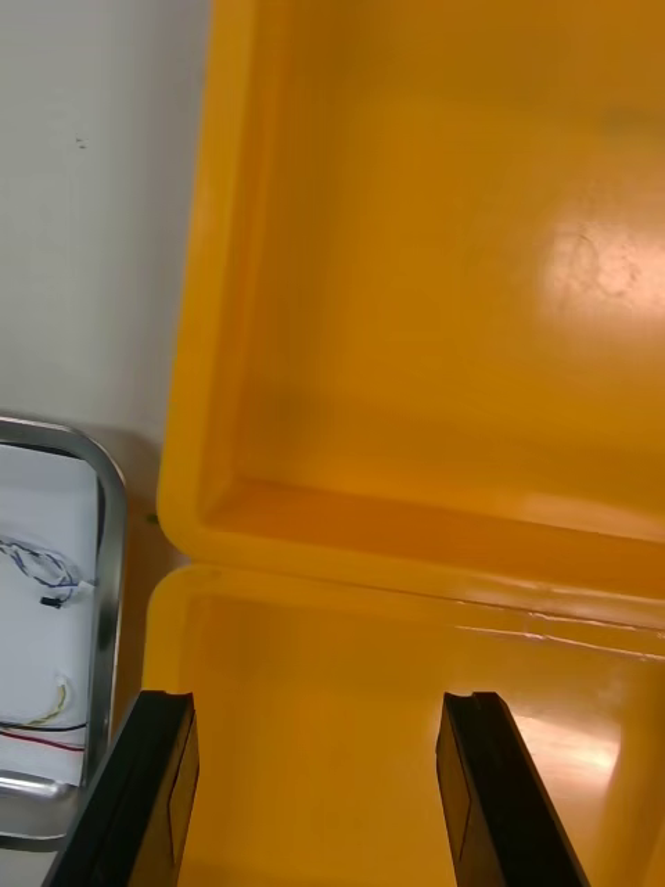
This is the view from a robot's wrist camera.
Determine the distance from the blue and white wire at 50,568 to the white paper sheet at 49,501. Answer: 41 mm
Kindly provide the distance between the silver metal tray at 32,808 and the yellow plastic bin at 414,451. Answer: 312 mm
